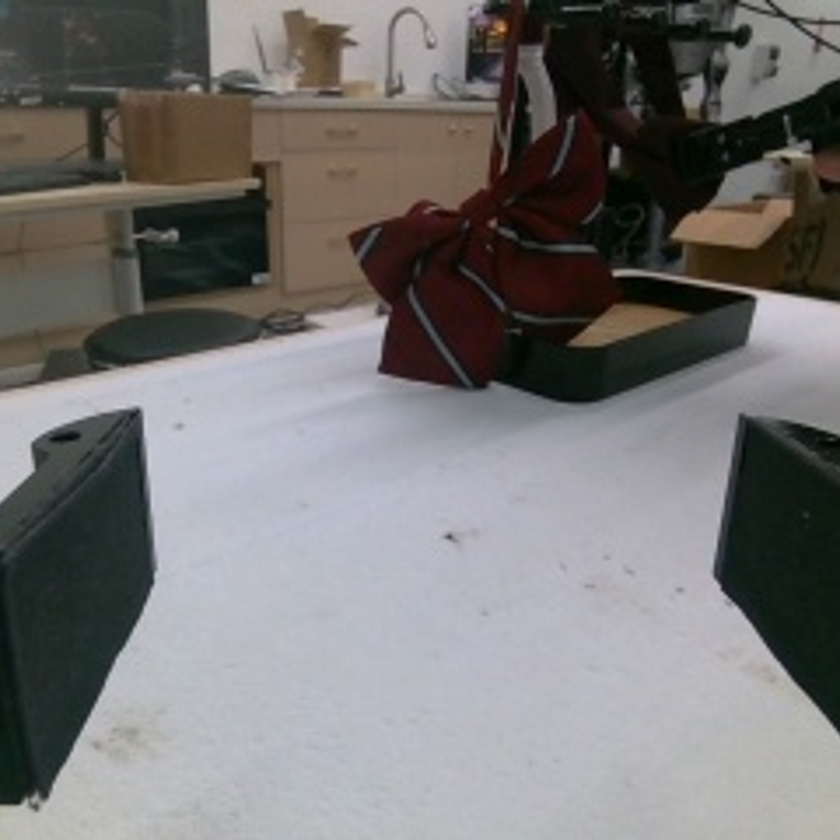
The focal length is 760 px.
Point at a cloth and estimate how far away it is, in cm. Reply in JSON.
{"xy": [481, 271], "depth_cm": 38.5}
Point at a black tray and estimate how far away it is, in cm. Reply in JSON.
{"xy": [575, 376], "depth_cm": 38.3}
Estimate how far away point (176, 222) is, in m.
2.69
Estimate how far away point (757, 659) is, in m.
0.20
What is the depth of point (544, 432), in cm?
35.3
